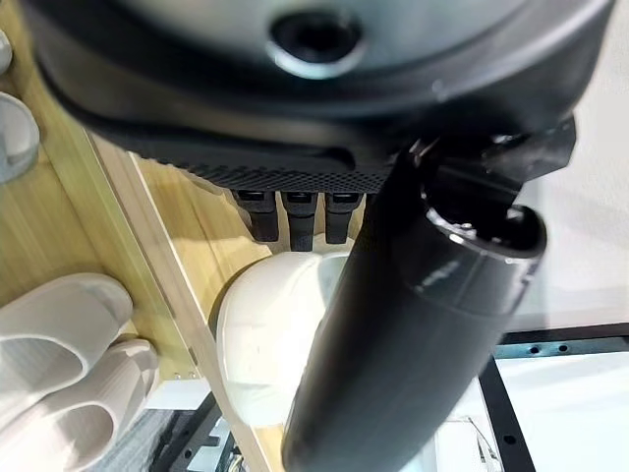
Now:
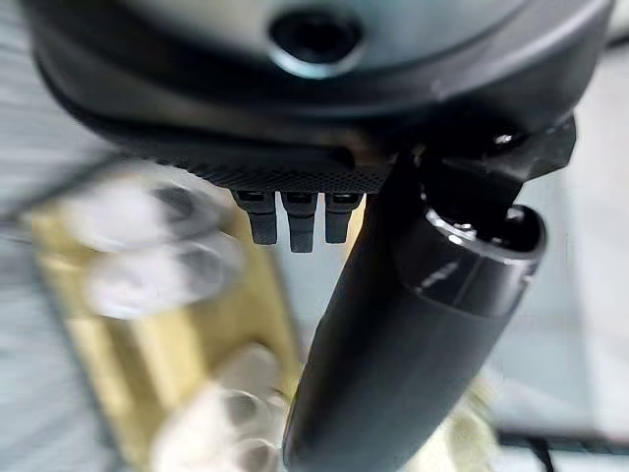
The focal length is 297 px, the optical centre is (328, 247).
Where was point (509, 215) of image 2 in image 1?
on the gripper
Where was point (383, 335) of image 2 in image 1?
on the gripper
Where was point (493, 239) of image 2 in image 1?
on the gripper
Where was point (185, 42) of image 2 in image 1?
on the gripper
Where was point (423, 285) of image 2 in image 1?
on the gripper
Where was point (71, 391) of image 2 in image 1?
out of view
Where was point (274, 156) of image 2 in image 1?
on the gripper
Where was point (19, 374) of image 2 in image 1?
out of view
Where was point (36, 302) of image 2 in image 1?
out of view
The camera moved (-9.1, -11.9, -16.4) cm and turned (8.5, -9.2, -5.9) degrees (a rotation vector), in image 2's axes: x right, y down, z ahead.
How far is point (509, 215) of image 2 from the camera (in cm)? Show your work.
In image 1: it moves with the camera, so can't triangulate
Depth: about 5.5 cm
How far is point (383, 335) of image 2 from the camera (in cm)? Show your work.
In image 1: it moves with the camera, so can't triangulate
Depth: about 5.4 cm
